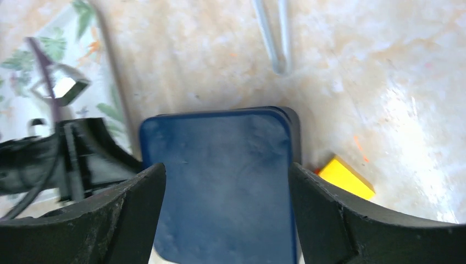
Query: Is the yellow block at (x=337, y=173) over to the right of my hand?
Result: yes
Query: Please say whether the yellow block at (x=337, y=173) appears left or right of the blue lid at (x=223, y=150) in the photo.
Result: right
